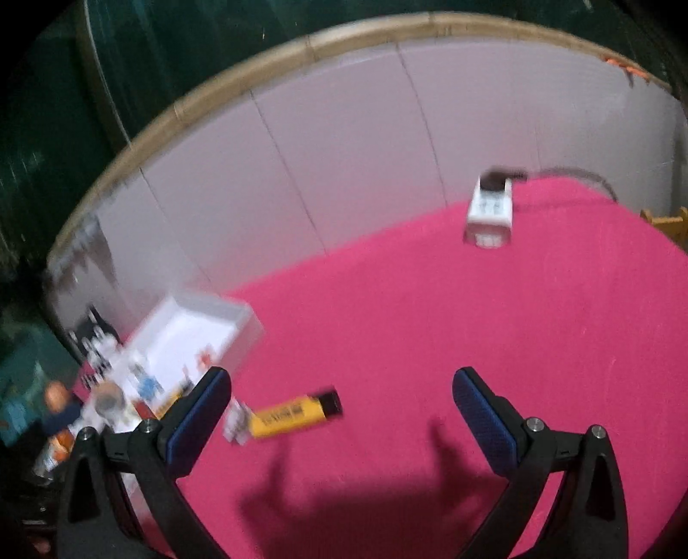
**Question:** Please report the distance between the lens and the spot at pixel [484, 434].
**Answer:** It's 7.4 centimeters away.

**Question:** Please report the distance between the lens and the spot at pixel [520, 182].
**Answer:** It's 32.9 centimeters away.

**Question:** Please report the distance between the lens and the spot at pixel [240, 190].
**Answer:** It's 31.9 centimeters away.

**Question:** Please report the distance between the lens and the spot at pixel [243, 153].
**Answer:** It's 29.1 centimeters away.

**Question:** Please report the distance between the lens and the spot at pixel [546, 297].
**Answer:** It's 17.8 centimeters away.

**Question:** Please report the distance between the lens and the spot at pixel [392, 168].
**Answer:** It's 32.0 centimeters away.

